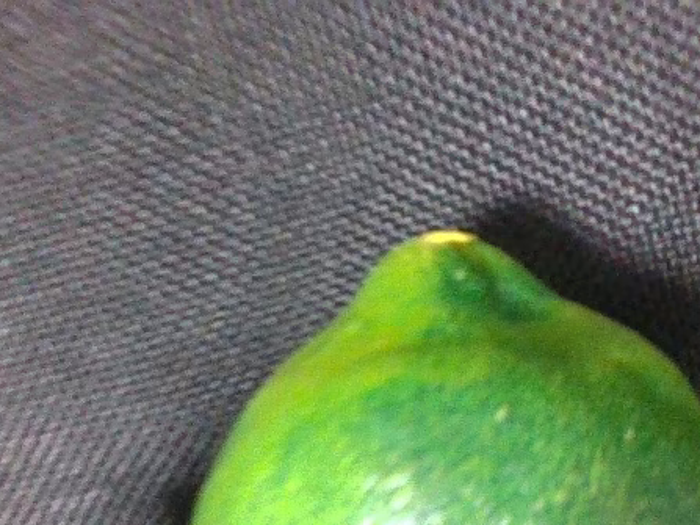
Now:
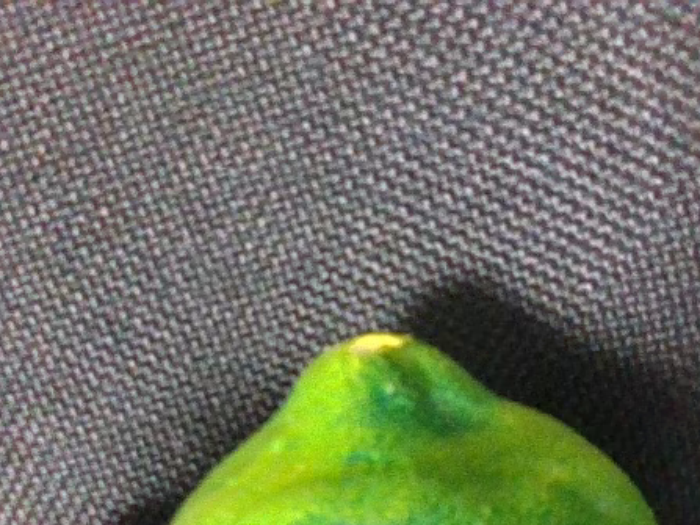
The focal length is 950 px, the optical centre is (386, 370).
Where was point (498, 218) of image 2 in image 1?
[551, 140]
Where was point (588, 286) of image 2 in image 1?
[635, 207]
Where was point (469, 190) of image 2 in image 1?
[523, 112]
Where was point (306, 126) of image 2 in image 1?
[368, 49]
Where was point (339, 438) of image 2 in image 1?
[414, 316]
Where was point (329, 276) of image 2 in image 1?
[387, 197]
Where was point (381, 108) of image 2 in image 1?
[441, 32]
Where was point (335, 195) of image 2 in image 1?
[396, 115]
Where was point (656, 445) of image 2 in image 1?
[698, 366]
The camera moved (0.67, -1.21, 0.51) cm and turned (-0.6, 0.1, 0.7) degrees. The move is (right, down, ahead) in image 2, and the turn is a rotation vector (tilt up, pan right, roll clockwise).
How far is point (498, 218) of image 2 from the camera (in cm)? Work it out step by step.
Same point in image 1: (551, 140)
Lens distortion: small
With the camera's turn undone = (551, 140) rotated by (0.6, -0.1, -0.7) degrees = (547, 128)
Parallax in y = 128 - 218 = -90 px
Pixels from centre = 128 - 370 = -242 px
Depth = (focal length * move down - pixels from centre * move ahead) / parallax = (950 * (-1.21) - (-242) * 0.51) / (-90) = (-1149.5 - (-123.42)) / (-90) = -1026.08 / (-90) = 11.4 cm
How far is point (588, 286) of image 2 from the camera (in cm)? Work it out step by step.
Same point in image 1: (635, 207)
Lens distortion: small
With the camera's turn undone = (635, 207) rotated by (0.6, -0.1, -0.7) degrees = (632, 194)
Parallax in y = 194 - 286 = -92 px
Pixels from centre = 194 - 370 = -176 px
Depth = (focal length * move down - pixels from centre * move ahead) / parallax = (950 * (-1.21) - (-176) * 0.51) / (-92) = (-1149.5 - (-89.76)) / (-92) = -1059.74 / (-92) = 11.5 cm
